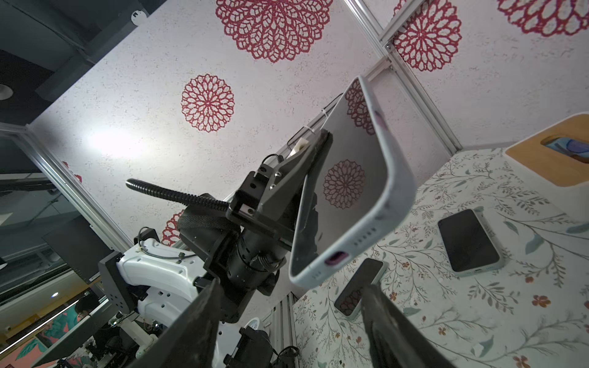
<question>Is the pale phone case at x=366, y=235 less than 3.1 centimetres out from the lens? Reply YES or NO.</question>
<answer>NO</answer>
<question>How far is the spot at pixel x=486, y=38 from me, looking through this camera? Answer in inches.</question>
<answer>The depth is 18.0 inches.</answer>
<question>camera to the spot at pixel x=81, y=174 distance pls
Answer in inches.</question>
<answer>I'd estimate 25.8 inches.</answer>
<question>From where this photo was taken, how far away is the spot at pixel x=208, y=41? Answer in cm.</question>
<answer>Close to 65.3 centimetres.</answer>
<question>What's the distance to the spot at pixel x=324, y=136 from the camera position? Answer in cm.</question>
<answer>The camera is 15.7 centimetres from the spot at pixel x=324, y=136.</answer>
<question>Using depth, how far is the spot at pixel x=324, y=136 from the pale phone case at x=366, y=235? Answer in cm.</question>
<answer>Around 10.3 centimetres.</answer>
